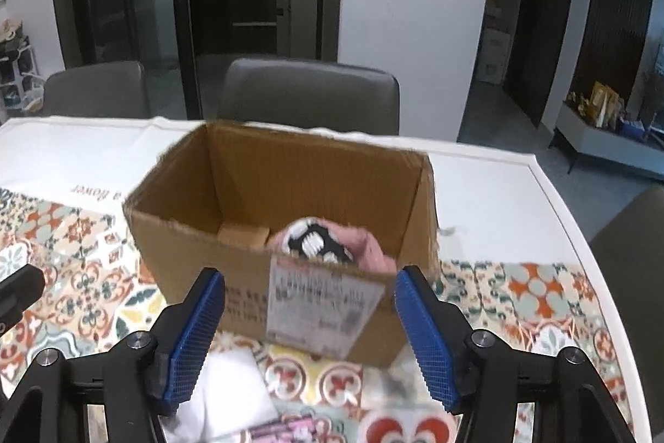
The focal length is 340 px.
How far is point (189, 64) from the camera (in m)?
1.533
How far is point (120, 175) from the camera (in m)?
0.508
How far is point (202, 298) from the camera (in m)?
0.097
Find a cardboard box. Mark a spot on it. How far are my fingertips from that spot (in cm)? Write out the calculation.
Where the fingertips would meet: at (312, 276), depth ≈ 12.9 cm
Cardboard box: at (232, 183), depth ≈ 36.8 cm
Ahead = object depth - fingertip depth = 36.8 - 12.9 = 23.9 cm
Right of the fingertips ≈ -8.6 cm
Down from the fingertips ≈ -3.7 cm
Straight-line distance = sqrt(ahead^2 + right^2 + down^2) = sqrt(23.9^2 + (-8.6)^2 + (-3.7)^2) = 25.7 cm
